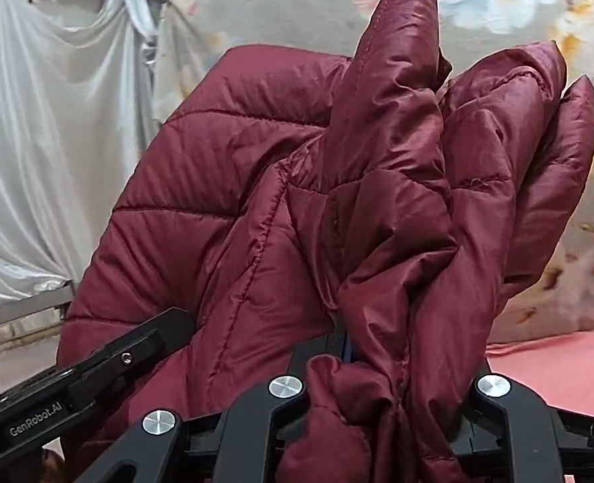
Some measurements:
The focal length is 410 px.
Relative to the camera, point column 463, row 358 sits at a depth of 7.6 centimetres.
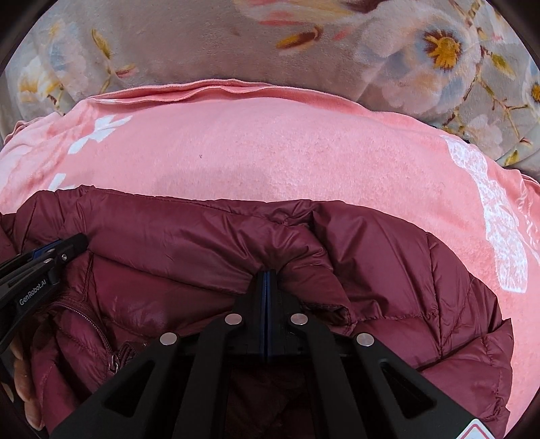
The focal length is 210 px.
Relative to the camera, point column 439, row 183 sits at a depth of 16.2 centimetres.
